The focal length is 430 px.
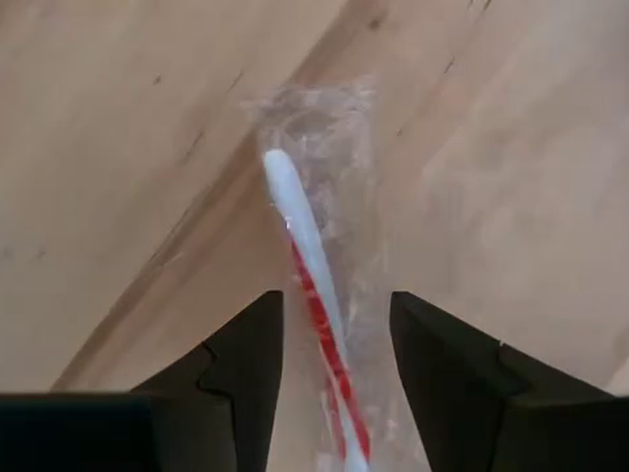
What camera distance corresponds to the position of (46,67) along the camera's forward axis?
0.106 metres

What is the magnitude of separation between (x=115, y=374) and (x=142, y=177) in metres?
0.055

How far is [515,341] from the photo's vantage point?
0.434 ft

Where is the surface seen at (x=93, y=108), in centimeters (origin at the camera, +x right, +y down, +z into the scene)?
(-5.7, -3.3, 10.8)

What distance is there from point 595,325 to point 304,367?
9.4 centimetres

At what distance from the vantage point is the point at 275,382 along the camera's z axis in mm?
92

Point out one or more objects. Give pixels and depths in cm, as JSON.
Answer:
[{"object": "wrapped red-and-white toothbrush", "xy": [304, 249], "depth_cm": 11.4}, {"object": "wooden tabletop", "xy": [36, 171], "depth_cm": 10.7}]

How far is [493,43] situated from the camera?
0.405 feet

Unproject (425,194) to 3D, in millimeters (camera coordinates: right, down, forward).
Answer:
(32, -12, 124)

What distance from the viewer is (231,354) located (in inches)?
2.79

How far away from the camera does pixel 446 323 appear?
3.33 inches

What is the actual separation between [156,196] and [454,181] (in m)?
0.084

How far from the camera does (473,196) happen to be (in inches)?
4.97

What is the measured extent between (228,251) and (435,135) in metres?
0.067

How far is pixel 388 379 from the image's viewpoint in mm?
127
